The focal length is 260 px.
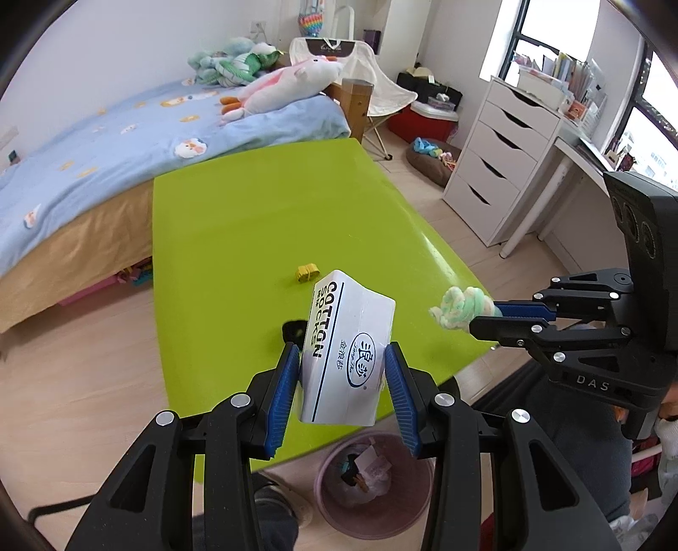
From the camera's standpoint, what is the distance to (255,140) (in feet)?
1.69

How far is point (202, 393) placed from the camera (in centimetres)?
23.5

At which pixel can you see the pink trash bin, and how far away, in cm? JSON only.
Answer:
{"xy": [373, 483], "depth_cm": 47.3}

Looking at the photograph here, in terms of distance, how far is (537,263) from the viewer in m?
1.06

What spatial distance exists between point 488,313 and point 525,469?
0.423 ft

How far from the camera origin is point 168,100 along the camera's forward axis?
0.76 m

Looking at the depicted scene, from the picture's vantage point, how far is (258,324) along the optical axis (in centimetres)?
29.2

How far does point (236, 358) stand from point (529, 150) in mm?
1075

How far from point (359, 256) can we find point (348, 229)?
0.06 meters

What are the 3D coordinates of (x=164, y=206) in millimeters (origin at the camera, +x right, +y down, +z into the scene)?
(-334, -151, 389)

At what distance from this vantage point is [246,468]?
5.4cm

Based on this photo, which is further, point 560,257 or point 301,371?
point 560,257

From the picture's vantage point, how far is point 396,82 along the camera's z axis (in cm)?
139.2

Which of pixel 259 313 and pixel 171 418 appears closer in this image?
pixel 171 418

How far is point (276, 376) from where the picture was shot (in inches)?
3.60

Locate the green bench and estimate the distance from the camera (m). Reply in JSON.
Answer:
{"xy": [254, 221], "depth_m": 0.387}

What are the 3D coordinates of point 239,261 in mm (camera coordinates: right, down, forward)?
(-141, -35, 339)

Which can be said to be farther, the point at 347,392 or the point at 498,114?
the point at 498,114

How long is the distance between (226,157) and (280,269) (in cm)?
35.0
